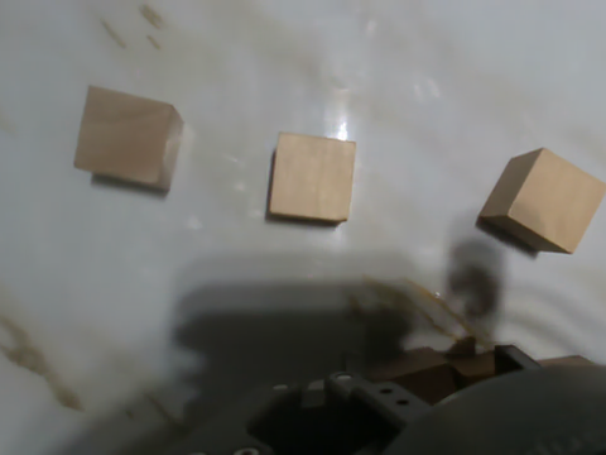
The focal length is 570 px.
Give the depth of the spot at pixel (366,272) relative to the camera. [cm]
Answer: 24.0 cm
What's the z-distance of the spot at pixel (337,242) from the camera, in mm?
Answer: 239 mm
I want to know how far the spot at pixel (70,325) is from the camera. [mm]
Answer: 234 mm
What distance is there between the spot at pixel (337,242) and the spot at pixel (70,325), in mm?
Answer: 112 mm
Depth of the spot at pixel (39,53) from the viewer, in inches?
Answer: 9.2 in
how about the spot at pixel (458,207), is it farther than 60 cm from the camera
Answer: no
